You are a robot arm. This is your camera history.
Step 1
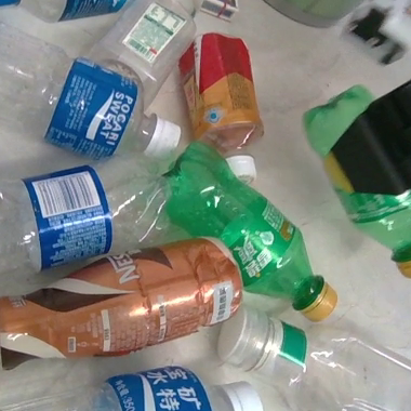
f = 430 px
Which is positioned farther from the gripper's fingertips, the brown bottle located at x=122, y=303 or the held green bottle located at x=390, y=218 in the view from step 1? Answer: held green bottle
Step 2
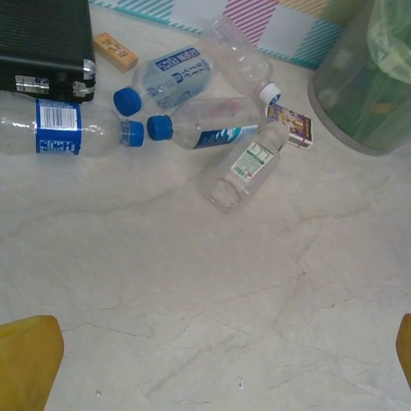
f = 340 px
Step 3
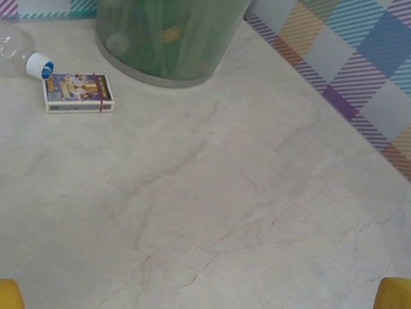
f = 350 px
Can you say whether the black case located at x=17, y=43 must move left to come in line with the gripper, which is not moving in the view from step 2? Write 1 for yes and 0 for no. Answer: 0
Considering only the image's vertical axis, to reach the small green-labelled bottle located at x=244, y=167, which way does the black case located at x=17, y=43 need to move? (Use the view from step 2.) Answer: down
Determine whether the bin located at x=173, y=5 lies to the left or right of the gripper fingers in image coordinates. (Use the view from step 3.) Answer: left
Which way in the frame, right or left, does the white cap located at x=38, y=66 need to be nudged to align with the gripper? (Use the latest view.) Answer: right
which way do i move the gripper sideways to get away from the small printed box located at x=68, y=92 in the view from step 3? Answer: right
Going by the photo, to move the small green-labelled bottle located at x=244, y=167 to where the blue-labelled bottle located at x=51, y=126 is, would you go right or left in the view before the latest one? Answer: left
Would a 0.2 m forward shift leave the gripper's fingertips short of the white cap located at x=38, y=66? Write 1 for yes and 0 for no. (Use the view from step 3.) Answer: 1
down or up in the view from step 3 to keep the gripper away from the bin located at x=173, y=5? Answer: down
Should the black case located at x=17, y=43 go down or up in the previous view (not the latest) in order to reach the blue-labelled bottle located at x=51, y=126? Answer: down
